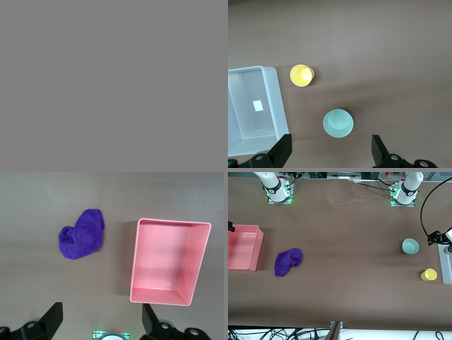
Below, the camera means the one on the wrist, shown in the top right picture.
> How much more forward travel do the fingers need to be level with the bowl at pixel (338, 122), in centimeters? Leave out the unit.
40.6
